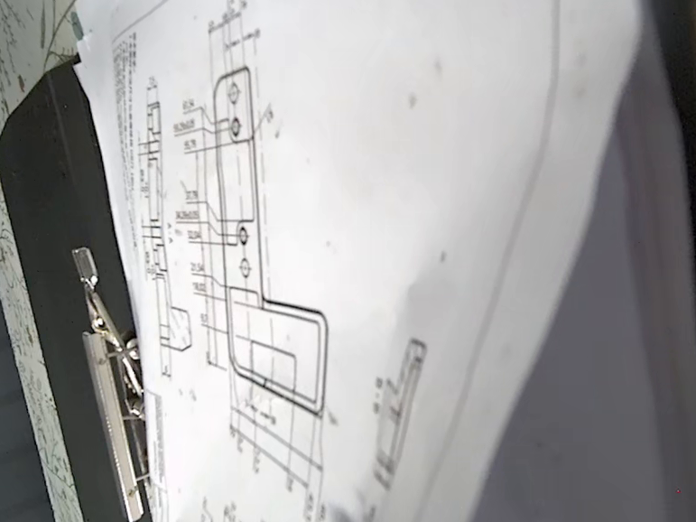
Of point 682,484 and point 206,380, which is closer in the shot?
point 682,484

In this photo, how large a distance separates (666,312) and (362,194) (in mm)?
50

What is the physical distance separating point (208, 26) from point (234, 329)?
2.68 inches

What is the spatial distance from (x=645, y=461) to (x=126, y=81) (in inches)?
6.85

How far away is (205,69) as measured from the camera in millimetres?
146

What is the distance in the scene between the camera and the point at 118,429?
0.755 ft

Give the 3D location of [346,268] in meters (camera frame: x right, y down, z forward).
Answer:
(0.000, 0.001, 0.111)

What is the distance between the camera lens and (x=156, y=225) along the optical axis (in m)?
0.185

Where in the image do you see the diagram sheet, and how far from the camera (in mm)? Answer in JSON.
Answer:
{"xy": [391, 143], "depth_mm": 96}

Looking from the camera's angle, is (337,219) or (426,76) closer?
(426,76)

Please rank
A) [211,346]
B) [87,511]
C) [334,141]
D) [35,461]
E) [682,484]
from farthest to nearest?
[35,461], [87,511], [211,346], [334,141], [682,484]

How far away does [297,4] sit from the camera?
0.111 m

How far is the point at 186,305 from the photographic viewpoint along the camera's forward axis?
176 mm

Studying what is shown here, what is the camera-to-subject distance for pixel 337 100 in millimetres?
105

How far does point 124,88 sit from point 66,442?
13.47 inches

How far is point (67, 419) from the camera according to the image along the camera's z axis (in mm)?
430

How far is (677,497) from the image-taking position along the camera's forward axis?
7.9 centimetres

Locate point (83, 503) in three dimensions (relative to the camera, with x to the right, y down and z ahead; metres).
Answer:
(-0.191, 0.163, 0.445)
